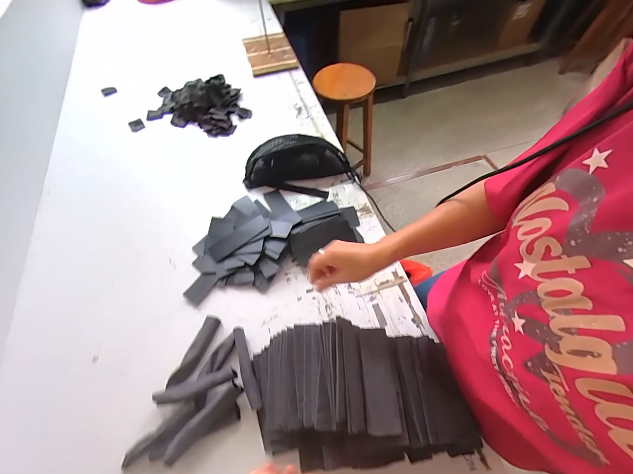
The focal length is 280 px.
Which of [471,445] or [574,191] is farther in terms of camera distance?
[471,445]

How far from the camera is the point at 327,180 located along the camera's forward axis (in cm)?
80.4

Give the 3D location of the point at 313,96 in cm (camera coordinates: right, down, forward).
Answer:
(-0.9, -49.5, 99.2)

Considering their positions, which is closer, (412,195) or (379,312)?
(379,312)

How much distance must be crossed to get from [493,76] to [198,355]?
2.851m

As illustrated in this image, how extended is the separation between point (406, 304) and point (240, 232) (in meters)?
0.427

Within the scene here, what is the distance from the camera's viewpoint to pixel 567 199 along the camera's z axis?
9.54 inches

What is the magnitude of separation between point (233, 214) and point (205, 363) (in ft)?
1.150

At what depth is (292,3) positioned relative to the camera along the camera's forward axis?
145.2cm

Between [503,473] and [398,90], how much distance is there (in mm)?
2273

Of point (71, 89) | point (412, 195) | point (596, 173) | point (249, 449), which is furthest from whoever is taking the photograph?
point (412, 195)

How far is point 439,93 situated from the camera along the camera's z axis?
216.2 cm

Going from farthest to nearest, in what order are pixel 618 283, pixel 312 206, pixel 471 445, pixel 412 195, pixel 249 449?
pixel 412 195 → pixel 312 206 → pixel 249 449 → pixel 471 445 → pixel 618 283

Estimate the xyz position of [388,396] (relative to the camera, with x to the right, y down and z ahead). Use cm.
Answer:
(11.0, 24.6, 43.5)

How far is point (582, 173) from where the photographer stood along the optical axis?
23.5 cm

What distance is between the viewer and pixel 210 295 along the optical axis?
2.072 feet

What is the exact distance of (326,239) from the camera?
26.82 inches

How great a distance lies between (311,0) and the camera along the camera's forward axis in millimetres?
1492

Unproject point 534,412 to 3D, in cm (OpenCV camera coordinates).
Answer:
(20.5, 16.6, 26.6)

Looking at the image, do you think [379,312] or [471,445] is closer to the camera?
[471,445]

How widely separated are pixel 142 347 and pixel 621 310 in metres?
0.726

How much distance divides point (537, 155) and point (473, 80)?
2.511 meters

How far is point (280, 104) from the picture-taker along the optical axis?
99.2cm
